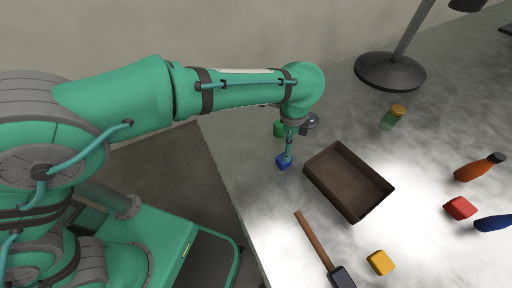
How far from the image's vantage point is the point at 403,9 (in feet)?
7.395

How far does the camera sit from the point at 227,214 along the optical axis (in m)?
1.469

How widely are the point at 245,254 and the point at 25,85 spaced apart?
4.607 ft

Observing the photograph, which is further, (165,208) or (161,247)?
(165,208)

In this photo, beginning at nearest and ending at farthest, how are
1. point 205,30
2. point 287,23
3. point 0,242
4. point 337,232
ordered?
point 0,242, point 337,232, point 205,30, point 287,23

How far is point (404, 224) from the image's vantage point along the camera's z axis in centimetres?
55.2

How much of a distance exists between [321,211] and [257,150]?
303 millimetres

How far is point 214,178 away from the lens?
1650mm

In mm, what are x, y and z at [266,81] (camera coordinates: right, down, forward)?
(16, -96, 290)

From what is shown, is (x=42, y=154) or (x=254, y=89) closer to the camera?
(x=42, y=154)

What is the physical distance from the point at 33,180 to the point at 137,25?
1.473 metres

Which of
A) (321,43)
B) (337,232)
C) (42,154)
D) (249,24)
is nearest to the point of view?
(42,154)

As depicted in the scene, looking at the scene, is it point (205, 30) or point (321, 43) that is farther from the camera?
point (321, 43)

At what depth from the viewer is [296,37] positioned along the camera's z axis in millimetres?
1876

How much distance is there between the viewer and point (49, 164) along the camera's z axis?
0.175 metres

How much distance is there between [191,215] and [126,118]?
144.5cm

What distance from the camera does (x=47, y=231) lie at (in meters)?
0.254

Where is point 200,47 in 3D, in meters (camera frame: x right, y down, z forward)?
(-0.450, -0.782, 1.540)

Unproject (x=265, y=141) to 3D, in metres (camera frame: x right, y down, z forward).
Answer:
(0.037, -0.010, 0.747)

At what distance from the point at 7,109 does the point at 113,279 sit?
0.476 metres

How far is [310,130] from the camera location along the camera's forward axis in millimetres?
767

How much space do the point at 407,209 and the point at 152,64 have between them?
2.418 feet

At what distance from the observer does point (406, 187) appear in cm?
61.3
